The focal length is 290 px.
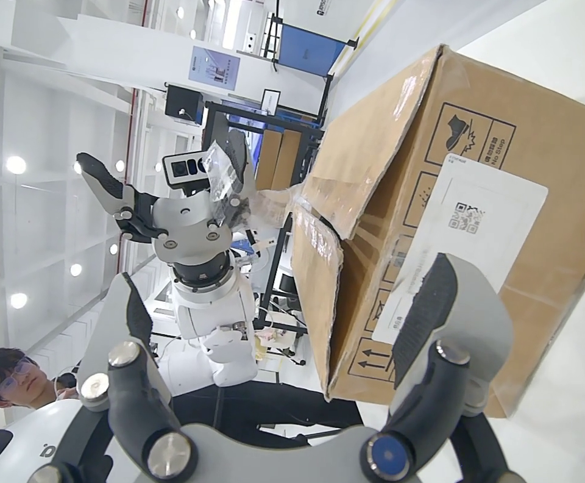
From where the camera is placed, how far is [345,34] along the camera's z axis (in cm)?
386.3

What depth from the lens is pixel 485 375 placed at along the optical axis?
7.7cm

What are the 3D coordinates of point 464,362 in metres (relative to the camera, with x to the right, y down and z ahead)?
(0.042, 0.030, 0.071)

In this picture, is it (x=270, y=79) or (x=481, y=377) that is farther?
(x=270, y=79)

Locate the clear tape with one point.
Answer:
[268, 205]

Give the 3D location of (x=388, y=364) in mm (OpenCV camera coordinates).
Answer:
(70, 93, 216)

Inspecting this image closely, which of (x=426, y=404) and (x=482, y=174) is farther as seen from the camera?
(x=482, y=174)

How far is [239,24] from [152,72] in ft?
6.25

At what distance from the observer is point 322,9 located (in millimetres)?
3478

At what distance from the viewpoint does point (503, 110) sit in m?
0.17

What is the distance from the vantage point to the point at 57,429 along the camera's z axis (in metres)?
0.43

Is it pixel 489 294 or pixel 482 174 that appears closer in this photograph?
pixel 489 294

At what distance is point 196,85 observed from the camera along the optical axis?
443.2 centimetres

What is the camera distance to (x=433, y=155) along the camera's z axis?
17.4cm

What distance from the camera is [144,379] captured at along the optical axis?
0.236 ft

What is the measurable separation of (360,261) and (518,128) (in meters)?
0.13

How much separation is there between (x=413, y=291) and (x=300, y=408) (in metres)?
0.98

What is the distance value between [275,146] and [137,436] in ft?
3.46
